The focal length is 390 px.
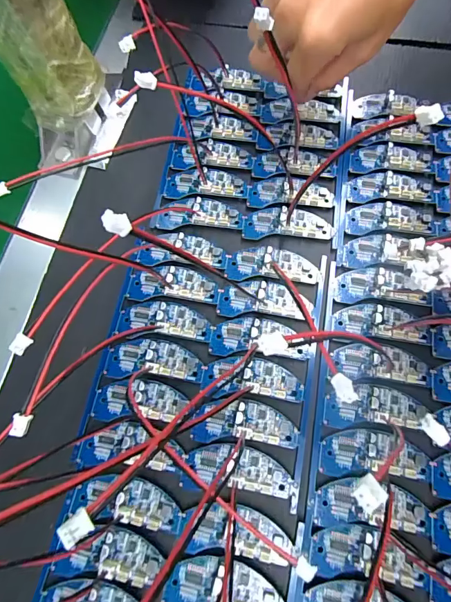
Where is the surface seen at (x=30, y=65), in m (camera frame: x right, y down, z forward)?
(-0.128, -0.157, 0.242)

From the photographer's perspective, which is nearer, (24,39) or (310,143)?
(24,39)

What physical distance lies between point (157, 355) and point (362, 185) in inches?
7.62

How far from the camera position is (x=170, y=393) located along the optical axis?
0.26 m

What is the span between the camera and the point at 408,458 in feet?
0.77

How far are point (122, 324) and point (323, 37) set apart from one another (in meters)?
0.22

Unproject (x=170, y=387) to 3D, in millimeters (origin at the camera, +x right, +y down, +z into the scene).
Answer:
(-34, 51, 260)

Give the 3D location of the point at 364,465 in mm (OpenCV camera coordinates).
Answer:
(83, 93, 237)

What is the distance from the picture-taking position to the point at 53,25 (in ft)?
0.76

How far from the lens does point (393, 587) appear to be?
22.2 centimetres

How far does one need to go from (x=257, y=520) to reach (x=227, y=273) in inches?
5.85

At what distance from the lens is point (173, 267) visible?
27.4 centimetres

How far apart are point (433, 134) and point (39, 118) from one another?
31.0cm

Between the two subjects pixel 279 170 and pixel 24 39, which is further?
pixel 279 170

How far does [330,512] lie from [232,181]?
226 mm

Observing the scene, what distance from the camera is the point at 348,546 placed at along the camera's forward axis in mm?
228

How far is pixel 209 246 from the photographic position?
0.28m

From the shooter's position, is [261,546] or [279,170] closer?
[261,546]

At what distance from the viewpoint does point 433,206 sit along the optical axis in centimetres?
27.1

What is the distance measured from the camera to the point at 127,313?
0.898ft

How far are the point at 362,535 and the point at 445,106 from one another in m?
0.31
